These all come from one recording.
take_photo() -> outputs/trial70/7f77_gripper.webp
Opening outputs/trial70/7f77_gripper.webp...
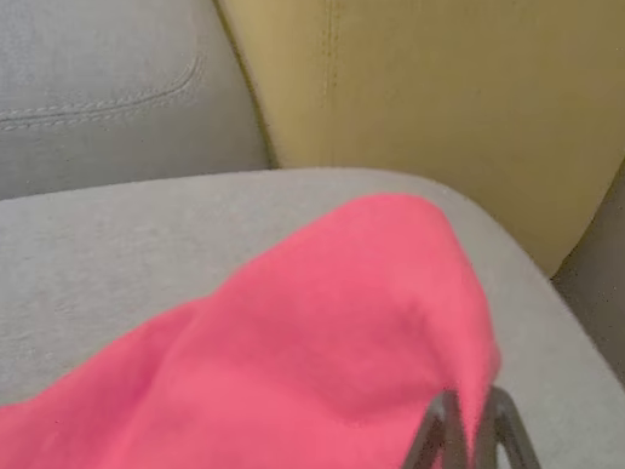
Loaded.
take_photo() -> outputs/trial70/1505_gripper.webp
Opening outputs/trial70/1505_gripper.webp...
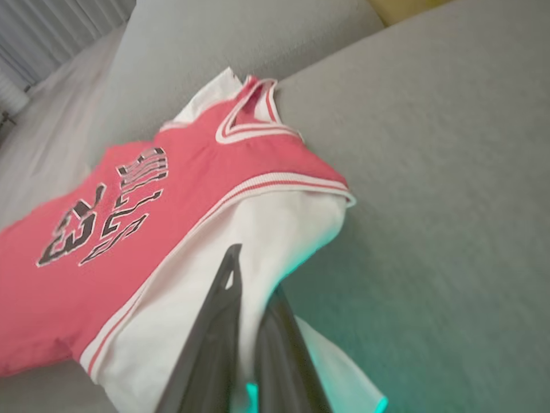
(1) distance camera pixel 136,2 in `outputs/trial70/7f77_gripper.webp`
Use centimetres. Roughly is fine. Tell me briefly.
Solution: Estimated at 51 cm.
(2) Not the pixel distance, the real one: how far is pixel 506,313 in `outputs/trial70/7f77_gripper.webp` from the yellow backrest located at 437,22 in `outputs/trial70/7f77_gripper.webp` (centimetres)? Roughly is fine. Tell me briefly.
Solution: It comes to 20 cm.
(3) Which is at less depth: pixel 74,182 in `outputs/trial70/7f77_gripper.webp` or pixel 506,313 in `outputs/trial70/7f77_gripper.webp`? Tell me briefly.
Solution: Pixel 506,313 in `outputs/trial70/7f77_gripper.webp` is closer to the camera.
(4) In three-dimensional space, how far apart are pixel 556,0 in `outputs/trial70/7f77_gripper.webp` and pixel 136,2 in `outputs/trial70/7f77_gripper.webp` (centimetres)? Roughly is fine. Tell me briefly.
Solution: Around 30 cm, point to point.
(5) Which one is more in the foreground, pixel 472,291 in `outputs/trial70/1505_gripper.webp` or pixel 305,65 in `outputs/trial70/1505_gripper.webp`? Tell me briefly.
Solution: pixel 472,291 in `outputs/trial70/1505_gripper.webp`
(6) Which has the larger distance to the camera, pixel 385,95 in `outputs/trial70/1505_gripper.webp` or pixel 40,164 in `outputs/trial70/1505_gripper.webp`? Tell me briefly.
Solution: Farther: pixel 40,164 in `outputs/trial70/1505_gripper.webp`
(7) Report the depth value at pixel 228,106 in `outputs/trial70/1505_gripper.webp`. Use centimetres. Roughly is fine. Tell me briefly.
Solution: Maybe 28 cm.
